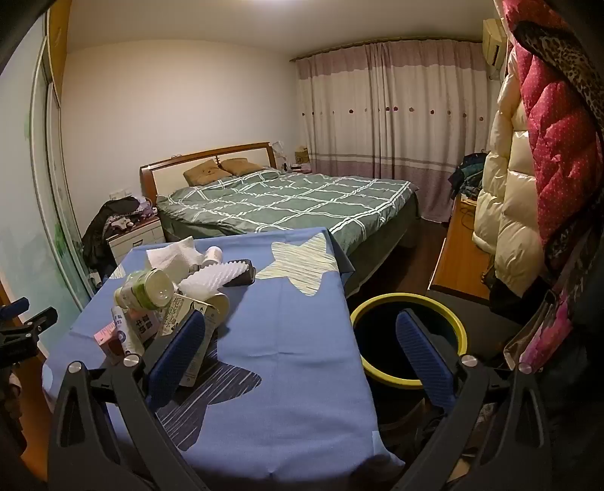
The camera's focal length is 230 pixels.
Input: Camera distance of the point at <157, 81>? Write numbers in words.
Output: One hundred seventy-eight centimetres.
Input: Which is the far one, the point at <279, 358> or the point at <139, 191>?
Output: The point at <139, 191>.
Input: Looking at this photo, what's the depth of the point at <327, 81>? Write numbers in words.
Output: Two hundred eighty-seven centimetres.
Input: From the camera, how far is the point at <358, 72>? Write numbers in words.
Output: Two hundred fifty-three centimetres.
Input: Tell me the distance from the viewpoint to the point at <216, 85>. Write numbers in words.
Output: Two hundred thirty-five centimetres.
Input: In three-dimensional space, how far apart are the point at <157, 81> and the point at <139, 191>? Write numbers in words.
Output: One hundred thirty-three centimetres.
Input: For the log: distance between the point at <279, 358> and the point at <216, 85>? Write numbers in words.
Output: Three hundred twenty-three centimetres.
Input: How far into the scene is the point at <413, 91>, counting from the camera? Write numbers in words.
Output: Two hundred twenty-one centimetres.
